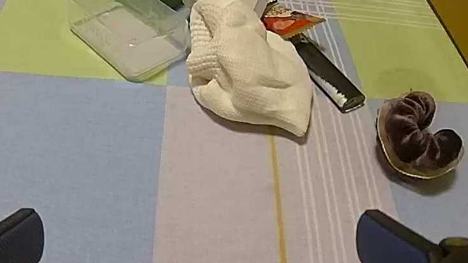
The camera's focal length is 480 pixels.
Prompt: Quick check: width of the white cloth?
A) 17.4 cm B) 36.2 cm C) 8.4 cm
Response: C)

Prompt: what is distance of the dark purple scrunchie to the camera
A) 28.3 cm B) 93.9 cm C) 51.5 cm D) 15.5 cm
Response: A)

